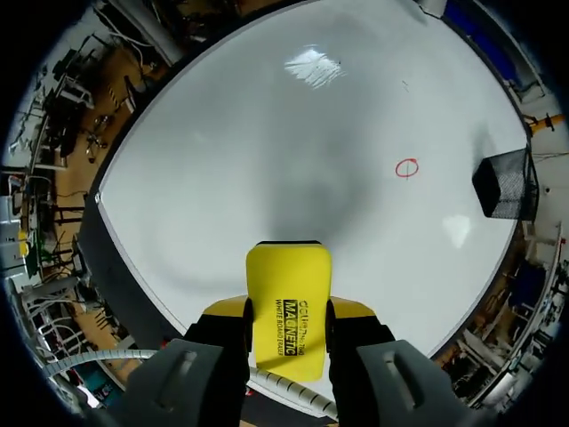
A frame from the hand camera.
Q: Identify whichever of the eraser located at x=288, y=284 and the red circle located at x=407, y=166 lies farther from the camera.
A: the red circle
Q: Identify whichever of the point at x=327, y=96 and the point at x=291, y=357 lies farther from the camera.
A: the point at x=327, y=96
Q: What is the distance between the camera and the point at x=387, y=134?
A: approx. 6.6 inches
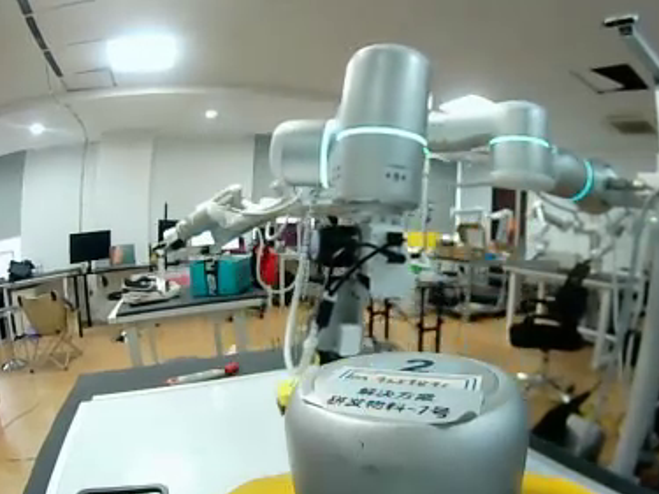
Q: Identify whichever of the point at x=347, y=229 and the point at x=220, y=348 lies farther from the camera.
A: the point at x=220, y=348
Q: Identify whichever of the point at x=464, y=333 and the point at x=262, y=30 lies farther from the camera.
A: the point at x=464, y=333
Q: What is the distance between the camera and the point at x=572, y=102?
A: approx. 124.8 inches
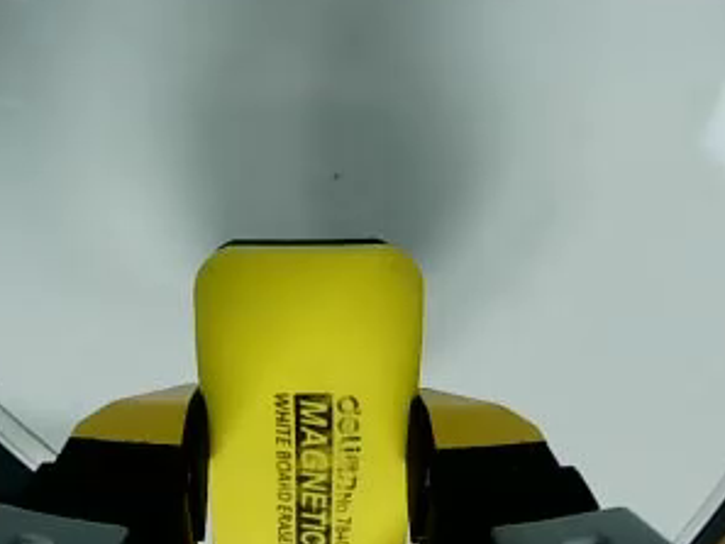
Q: Identify whichever of the point at x=252, y=159 and the point at x=718, y=267 lies farther from the camera.
A: the point at x=718, y=267
Q: Identify whichever of the point at x=582, y=350 and the eraser located at x=308, y=418 lies farther from the camera.
A: the point at x=582, y=350
Q: What is the distance between the camera and the point at x=421, y=223?
A: approx. 7.0 inches
